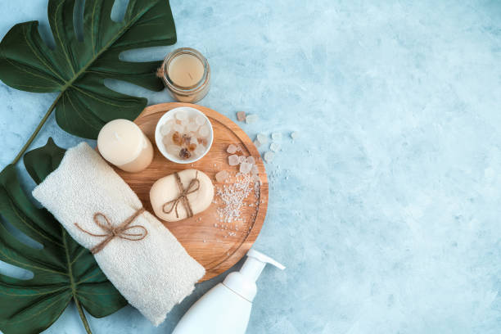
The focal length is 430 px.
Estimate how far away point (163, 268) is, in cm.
52.1
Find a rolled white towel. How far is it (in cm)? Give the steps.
Location: (123, 255)
Opposite edges: (59, 165), (178, 301)
Size in the image = sqrt((178 - 59)**2 + (301 - 165)**2) = 181 px
Actual size ~ 22.0 cm
Distance from the camera = focal length * actual size / size in the image = 430 * 22.0 / 181 = 52.3 cm
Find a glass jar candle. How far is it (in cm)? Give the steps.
Location: (186, 74)
Opposite edges: (177, 49), (195, 101)
Size in the image = sqrt((195 - 177)**2 + (101 - 49)**2) = 55 px
Actual size ~ 7.4 cm
Distance from the camera = focal length * actual size / size in the image = 430 * 7.4 / 55 = 57.9 cm
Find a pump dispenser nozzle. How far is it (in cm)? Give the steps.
Location: (249, 274)
Opposite edges: (233, 291), (267, 255)
Size in the image = sqrt((267 - 233)**2 + (291 - 255)**2) = 50 px
Actual size ~ 6.2 cm
Distance from the camera = focal length * actual size / size in the image = 430 * 6.2 / 50 = 53.3 cm
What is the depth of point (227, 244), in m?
0.566
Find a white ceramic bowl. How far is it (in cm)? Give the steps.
Location: (172, 117)
Opposite edges: (165, 157), (197, 110)
Size in the image = sqrt((197 - 165)**2 + (157 - 110)**2) = 57 px
Actual size ~ 7.2 cm
Distance from the camera = focal length * actual size / size in the image = 430 * 7.2 / 57 = 54.3 cm
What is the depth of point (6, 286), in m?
0.562
